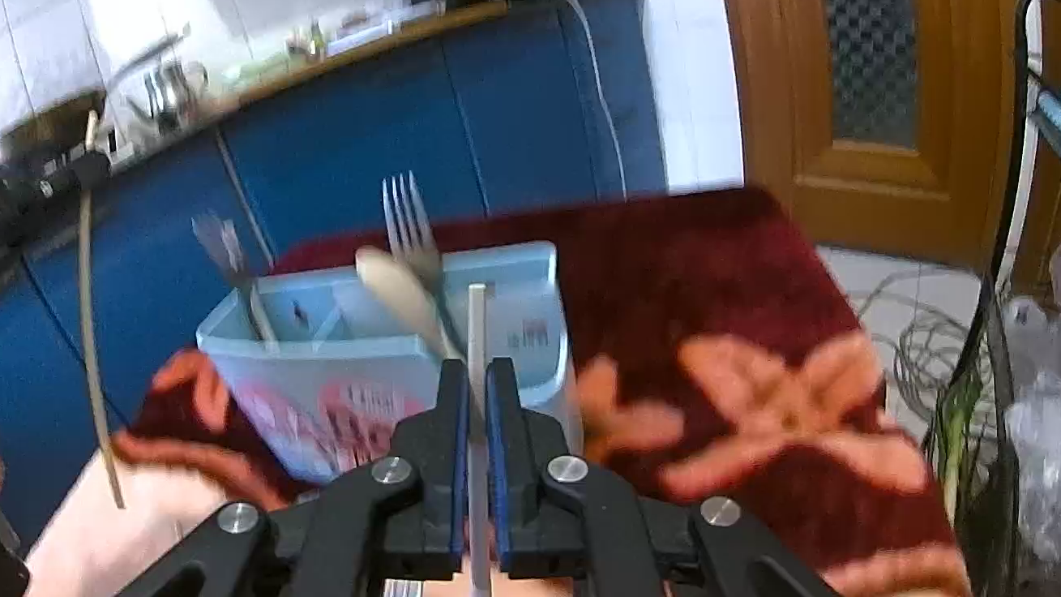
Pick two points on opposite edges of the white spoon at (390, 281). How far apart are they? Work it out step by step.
Physical span ≈ 6.3 cm
Endpoints: (358, 249), (449, 340)
Span in the image = √((449 − 358)² + (340 − 249)²) = 129 px
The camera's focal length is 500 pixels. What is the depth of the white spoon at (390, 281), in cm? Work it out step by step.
Distance from the camera = focal length × physical span ÷ span in the image = 500 × 6.3 ÷ 129 = 24.4 cm
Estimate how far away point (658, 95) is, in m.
1.47
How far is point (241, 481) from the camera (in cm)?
27.7
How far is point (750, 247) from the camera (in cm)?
35.2
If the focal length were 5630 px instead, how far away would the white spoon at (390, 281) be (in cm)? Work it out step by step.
Distance from the camera = focal length × physical span ÷ span in the image = 5630 × 6.3 ÷ 129 = 275.0 cm
